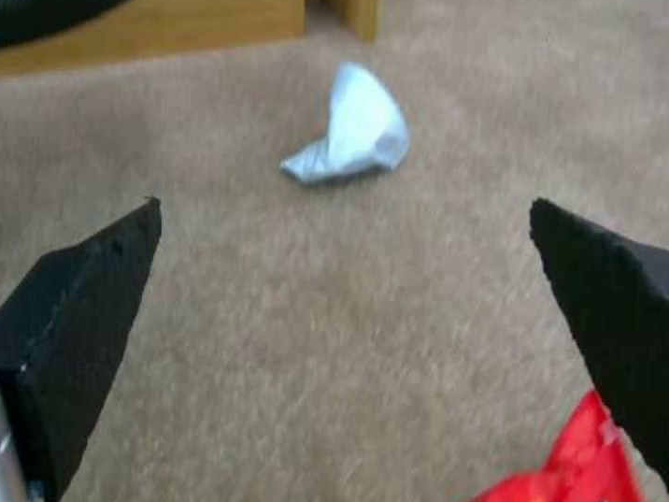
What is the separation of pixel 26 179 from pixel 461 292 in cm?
40.5

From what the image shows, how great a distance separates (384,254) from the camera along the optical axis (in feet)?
1.22

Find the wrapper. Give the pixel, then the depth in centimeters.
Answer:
[581, 472], 20.9 centimeters

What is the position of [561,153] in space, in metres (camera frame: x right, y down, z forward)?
(0.238, -0.077, 0.485)

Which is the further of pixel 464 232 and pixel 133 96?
pixel 133 96

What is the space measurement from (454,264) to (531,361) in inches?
3.22

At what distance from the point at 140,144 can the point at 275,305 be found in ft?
0.79

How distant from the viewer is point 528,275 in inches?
14.23

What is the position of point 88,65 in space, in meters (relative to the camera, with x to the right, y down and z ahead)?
(-0.338, -0.190, 0.594)

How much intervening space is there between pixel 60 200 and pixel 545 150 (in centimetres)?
48.4

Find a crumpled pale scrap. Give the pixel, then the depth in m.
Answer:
(352, 129), 0.408 m

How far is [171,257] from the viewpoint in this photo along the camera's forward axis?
357 mm

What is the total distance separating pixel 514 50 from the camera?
2.230ft

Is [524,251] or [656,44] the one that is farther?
[656,44]

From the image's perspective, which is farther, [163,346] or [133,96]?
[133,96]

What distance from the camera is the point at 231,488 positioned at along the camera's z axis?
246mm

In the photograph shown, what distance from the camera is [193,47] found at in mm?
636

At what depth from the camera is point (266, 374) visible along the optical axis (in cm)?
29.3

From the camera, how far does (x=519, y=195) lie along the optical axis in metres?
0.43
